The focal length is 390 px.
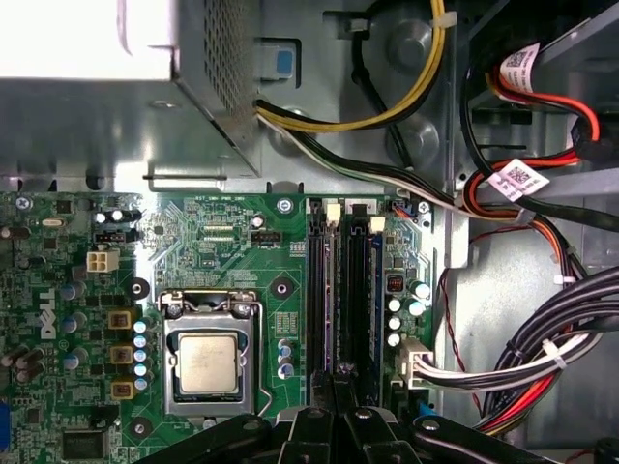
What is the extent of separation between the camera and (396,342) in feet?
0.64

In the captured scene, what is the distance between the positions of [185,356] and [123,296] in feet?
0.15

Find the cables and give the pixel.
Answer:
[551, 358]

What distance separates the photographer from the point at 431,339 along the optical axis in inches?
8.06

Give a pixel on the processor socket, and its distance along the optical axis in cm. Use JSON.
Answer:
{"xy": [208, 358], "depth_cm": 19.6}

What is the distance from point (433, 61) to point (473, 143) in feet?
0.11

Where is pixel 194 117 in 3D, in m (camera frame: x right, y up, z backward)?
(-0.023, 0.025, -0.079)

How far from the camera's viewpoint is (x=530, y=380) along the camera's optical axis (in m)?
0.15

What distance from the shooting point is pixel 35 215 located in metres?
0.19

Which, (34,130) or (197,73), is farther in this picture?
(34,130)

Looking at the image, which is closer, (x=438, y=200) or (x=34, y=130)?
(x=34, y=130)

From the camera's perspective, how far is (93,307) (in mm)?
198

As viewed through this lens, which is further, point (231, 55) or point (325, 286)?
point (325, 286)

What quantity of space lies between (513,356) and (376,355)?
0.06 metres

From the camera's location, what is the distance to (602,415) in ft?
0.77

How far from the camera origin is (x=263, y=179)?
0.21 metres

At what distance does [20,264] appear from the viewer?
18.9 cm

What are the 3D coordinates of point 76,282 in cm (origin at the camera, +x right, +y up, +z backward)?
(-11.9, -2.3, -19.5)

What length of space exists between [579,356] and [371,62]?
0.17m
